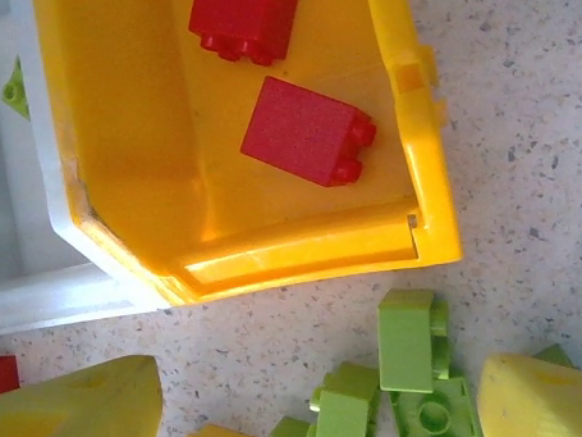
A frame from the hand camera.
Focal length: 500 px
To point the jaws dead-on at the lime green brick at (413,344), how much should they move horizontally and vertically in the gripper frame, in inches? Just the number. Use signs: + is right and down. 1.4, 2.2
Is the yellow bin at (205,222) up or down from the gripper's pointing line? down
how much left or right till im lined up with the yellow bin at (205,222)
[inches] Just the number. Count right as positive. -2.0
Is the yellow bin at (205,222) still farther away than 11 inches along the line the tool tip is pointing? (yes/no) no
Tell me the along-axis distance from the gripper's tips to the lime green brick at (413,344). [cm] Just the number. 7.0
